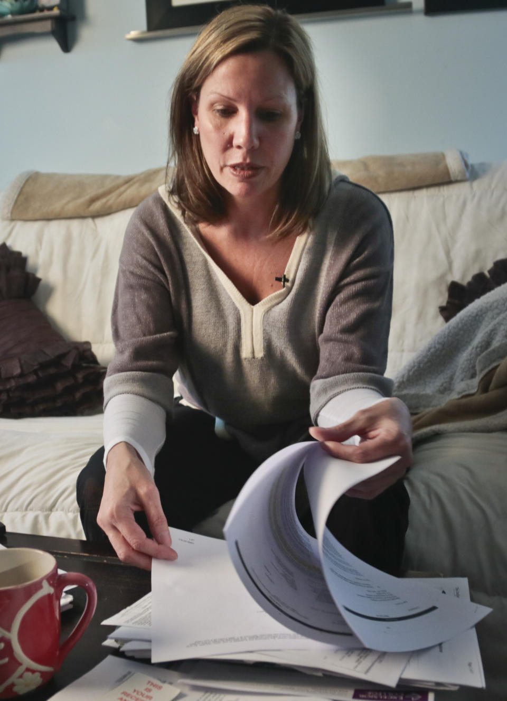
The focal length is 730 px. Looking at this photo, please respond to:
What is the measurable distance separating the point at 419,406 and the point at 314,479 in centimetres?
100

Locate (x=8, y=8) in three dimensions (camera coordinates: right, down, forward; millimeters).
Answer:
(-834, -1164, 2473)

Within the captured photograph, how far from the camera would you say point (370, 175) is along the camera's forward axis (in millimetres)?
2016

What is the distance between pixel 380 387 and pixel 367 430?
0.30 m

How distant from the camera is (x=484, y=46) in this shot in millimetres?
2160

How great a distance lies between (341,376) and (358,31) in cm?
160

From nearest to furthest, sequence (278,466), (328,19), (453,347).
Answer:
1. (278,466)
2. (453,347)
3. (328,19)

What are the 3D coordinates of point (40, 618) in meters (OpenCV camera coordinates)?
(-0.16, 0.20, 0.54)

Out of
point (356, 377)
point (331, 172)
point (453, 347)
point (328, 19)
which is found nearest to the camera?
point (356, 377)

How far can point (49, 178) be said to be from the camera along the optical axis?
231 cm

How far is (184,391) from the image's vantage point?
1.33 m

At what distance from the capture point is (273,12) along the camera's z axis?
111 centimetres

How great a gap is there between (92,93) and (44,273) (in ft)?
2.46

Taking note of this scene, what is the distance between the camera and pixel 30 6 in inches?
96.7

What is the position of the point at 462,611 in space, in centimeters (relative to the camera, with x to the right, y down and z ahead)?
(18, 23, 63)

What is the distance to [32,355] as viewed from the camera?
74.5 inches

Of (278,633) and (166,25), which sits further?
(166,25)

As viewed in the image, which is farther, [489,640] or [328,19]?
[328,19]

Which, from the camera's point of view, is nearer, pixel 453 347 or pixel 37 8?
pixel 453 347

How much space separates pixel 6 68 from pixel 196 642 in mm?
2535

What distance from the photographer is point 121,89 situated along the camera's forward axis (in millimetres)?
2508

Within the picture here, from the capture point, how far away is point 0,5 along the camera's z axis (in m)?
2.49

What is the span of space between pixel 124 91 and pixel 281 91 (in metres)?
1.60
